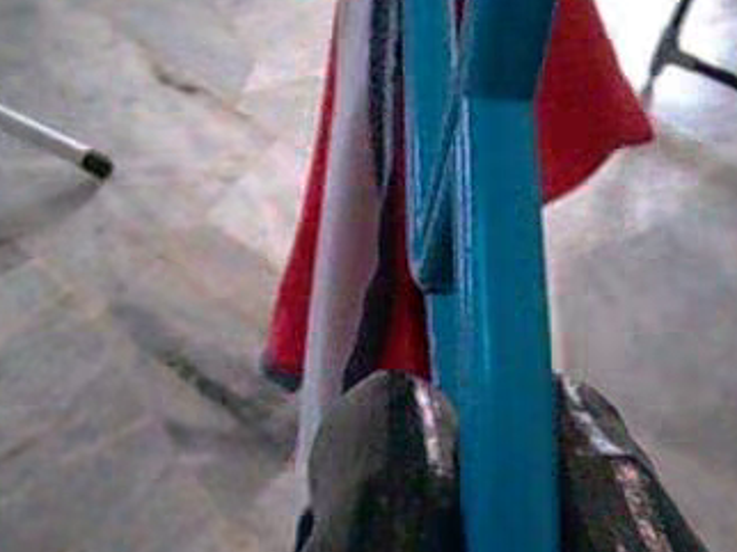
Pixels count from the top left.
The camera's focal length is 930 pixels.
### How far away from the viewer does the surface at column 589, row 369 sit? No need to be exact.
Around 86cm

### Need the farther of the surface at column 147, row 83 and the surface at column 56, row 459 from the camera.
The surface at column 147, row 83

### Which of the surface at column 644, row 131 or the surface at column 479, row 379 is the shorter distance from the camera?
The surface at column 479, row 379

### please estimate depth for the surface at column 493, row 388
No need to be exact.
Around 7cm

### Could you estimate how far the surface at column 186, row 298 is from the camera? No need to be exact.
Around 90cm

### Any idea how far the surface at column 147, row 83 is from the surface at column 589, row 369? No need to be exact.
Around 61cm

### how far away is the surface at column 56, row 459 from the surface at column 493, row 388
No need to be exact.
Around 79cm

